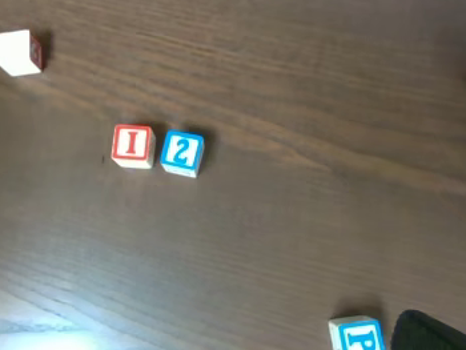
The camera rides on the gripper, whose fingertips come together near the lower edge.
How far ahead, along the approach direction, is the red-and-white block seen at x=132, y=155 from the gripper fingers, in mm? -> 262
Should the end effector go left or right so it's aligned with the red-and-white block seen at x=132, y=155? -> left
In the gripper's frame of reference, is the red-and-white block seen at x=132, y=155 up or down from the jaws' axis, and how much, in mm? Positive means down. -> 51
